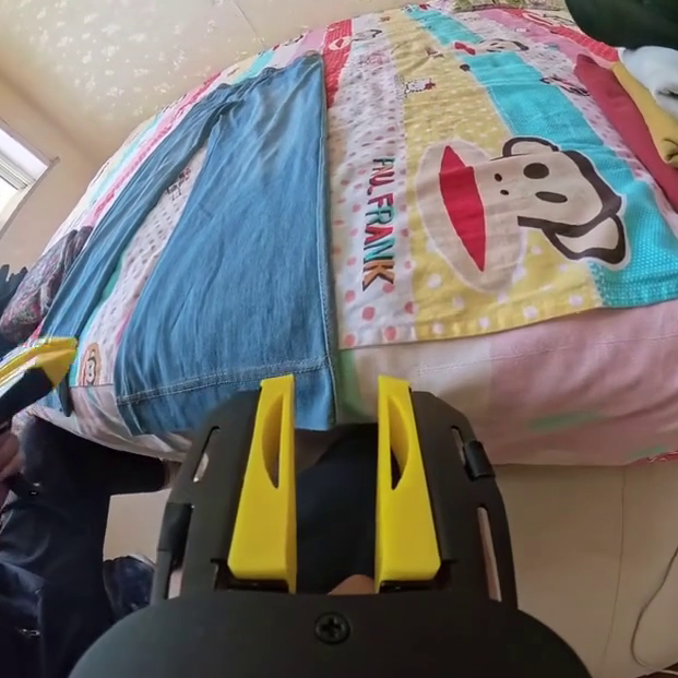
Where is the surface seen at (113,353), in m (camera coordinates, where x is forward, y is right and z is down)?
(0.290, -0.253, 0.006)

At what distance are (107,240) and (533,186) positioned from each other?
0.644 meters

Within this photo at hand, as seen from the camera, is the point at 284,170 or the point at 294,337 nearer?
the point at 294,337

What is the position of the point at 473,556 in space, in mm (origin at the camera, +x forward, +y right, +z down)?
(54, 31, 48)

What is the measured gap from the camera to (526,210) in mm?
189

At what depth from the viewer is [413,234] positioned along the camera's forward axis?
207 mm

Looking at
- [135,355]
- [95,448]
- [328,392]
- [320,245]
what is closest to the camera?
[328,392]

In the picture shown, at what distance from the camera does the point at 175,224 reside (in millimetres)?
410

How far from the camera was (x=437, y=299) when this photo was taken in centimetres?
18.1

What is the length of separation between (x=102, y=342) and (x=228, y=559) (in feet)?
1.218

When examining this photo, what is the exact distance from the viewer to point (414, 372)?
0.180 m

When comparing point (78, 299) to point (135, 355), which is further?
point (78, 299)

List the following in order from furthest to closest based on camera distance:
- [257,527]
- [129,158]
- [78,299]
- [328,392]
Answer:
[129,158]
[78,299]
[328,392]
[257,527]

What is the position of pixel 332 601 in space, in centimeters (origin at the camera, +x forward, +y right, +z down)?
(4.1, -0.1, 4.6)

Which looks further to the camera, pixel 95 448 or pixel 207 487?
pixel 95 448

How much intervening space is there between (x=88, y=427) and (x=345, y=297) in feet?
1.368

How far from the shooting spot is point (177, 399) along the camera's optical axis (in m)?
0.246

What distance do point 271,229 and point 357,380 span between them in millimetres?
161

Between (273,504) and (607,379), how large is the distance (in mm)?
194

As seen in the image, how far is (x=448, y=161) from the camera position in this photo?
0.247 metres

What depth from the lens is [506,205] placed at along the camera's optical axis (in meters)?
0.197

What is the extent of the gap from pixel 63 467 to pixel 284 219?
1.874 ft

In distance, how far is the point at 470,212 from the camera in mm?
202
